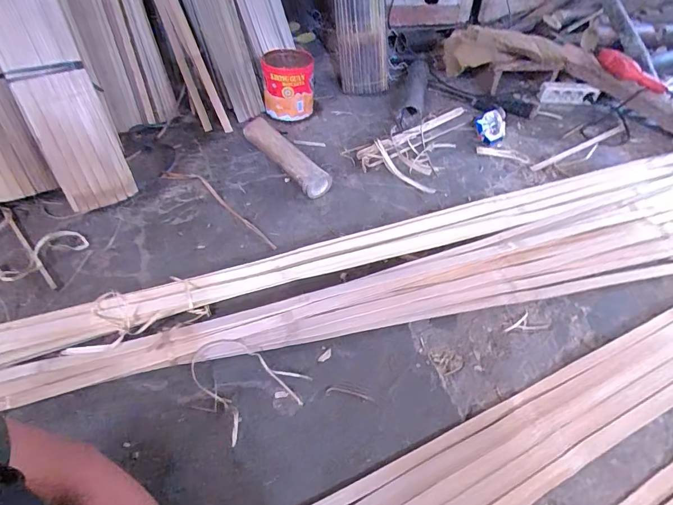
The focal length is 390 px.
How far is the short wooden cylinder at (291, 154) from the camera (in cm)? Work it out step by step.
Edge pixels: (250, 121), (325, 193)
Real size ≈ 27.1 cm
Size in the image = √((325 - 250)² + (193 - 121)²) = 104 px
Depth = focal length × real size / size in the image = 390 × 27.1 / 104 = 101.6 cm
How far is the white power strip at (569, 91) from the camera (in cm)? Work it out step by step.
Edge pixels: (538, 92), (600, 94)
Real size ≈ 21.4 cm
Size in the image = √((600 - 538)² + (94 - 92)²) = 62 px
Depth = focal length × real size / size in the image = 390 × 21.4 / 62 = 134.6 cm
